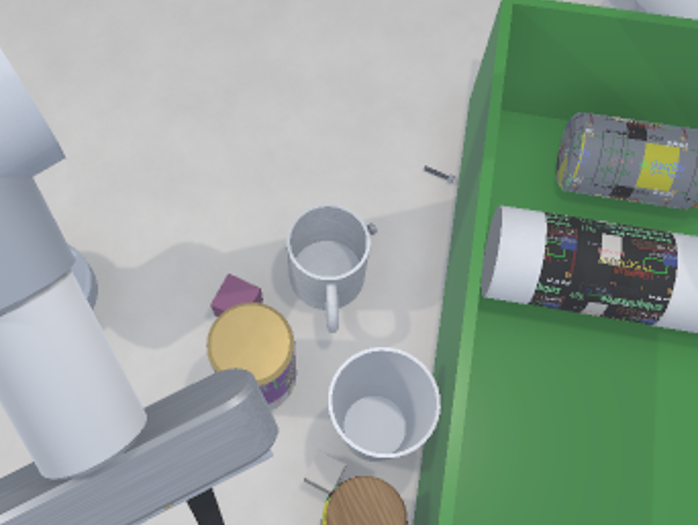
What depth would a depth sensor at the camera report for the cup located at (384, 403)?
78 centimeters
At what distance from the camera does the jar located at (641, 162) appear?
80 centimeters
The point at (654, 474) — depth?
76 centimeters
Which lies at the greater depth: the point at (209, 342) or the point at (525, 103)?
the point at (525, 103)
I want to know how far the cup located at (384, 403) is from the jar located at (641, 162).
33 centimeters
